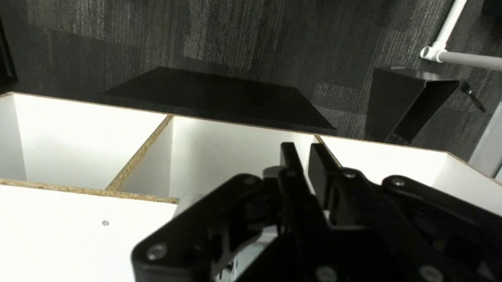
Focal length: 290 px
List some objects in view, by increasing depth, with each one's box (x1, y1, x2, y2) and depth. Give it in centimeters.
- black flat panel: [97, 67, 336, 135], 68.9 cm
- white pvc pipe: [438, 51, 502, 71], 81.6 cm
- white pvc pipe: [431, 0, 467, 49], 98.8 cm

